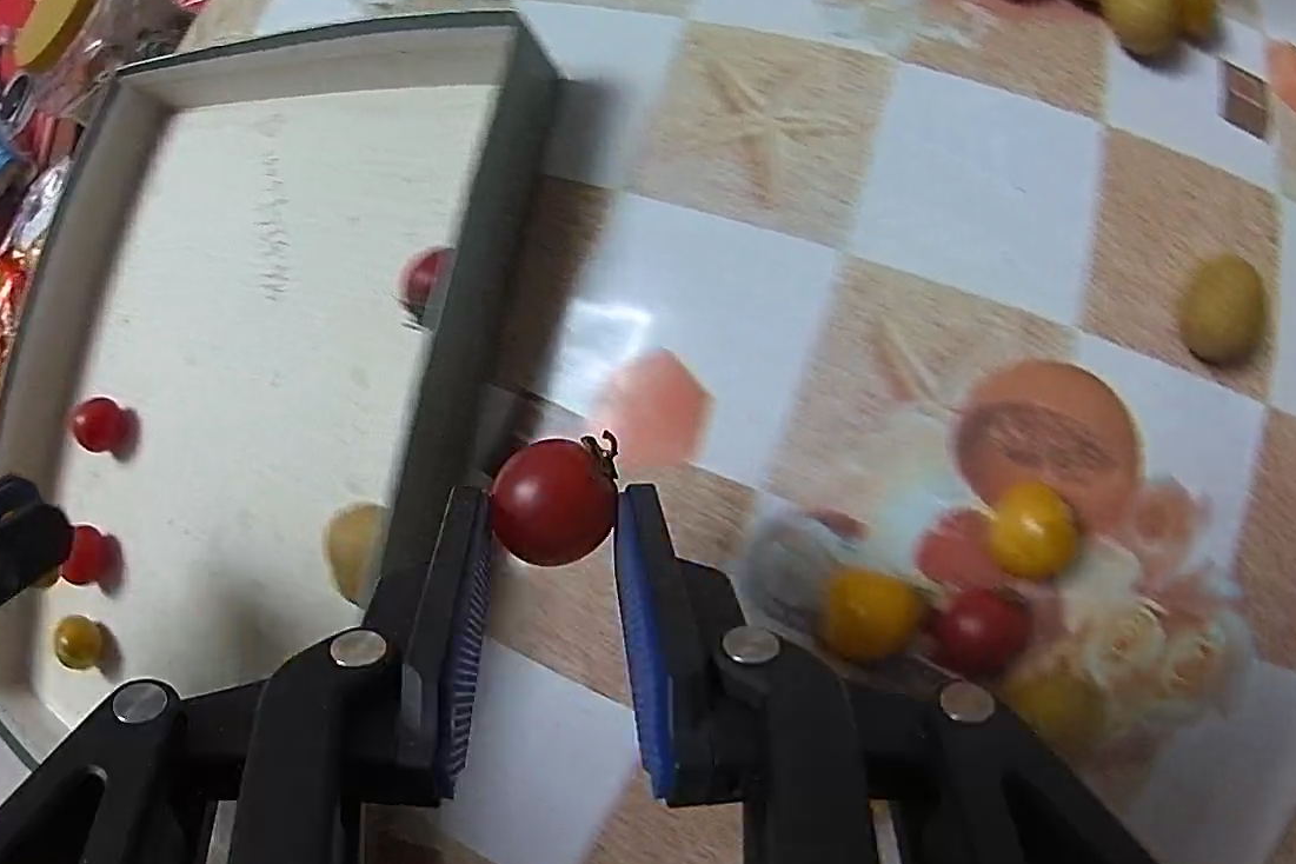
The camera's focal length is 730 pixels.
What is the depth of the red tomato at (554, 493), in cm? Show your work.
Real size ≈ 2.2 cm
Opposite edges: (550, 438), (560, 566)
Size in the image = √((560 - 550)² + (566 - 438)²) = 128 px
Depth = focal length × real size / size in the image = 730 × 2.2 / 128 = 12.5 cm
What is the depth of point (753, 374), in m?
0.177
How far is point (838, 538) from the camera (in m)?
0.158
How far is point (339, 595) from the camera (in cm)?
19.6
